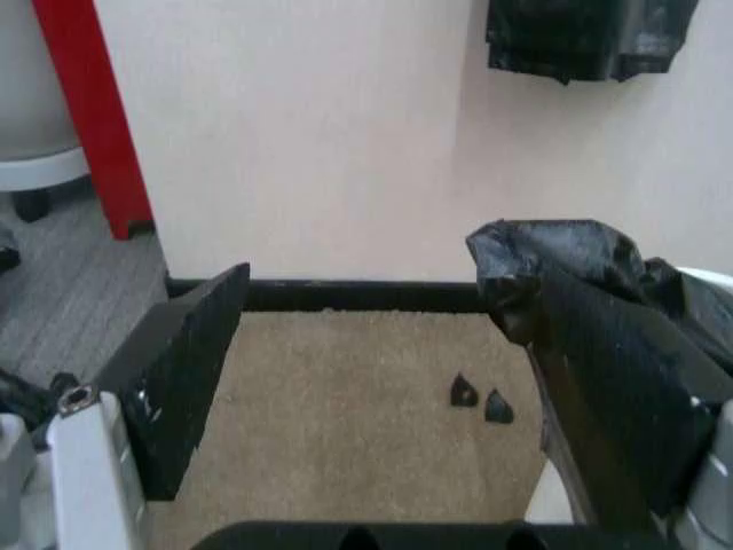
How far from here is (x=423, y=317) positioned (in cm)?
68.8

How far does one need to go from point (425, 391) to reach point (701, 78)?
503mm

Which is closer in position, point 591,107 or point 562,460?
point 562,460

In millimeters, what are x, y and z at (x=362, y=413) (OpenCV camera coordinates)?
(-4, 158, 567)

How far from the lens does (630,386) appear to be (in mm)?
83

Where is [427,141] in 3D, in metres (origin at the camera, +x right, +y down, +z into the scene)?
(0.090, -0.146, 0.537)

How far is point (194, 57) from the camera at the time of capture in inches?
18.40

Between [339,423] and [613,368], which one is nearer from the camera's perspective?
[613,368]

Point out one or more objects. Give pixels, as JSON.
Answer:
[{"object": "bag", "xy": [548, 261]}]

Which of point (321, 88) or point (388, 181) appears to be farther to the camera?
point (388, 181)

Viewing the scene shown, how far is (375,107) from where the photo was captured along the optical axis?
1.667 feet

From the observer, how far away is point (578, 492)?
29.3cm

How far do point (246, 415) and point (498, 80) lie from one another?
0.504 metres

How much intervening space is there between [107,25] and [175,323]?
0.508m

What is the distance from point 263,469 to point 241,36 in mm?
424

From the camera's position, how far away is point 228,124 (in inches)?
20.13

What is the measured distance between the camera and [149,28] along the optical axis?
448 millimetres

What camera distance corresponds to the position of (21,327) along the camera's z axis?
61.6 centimetres
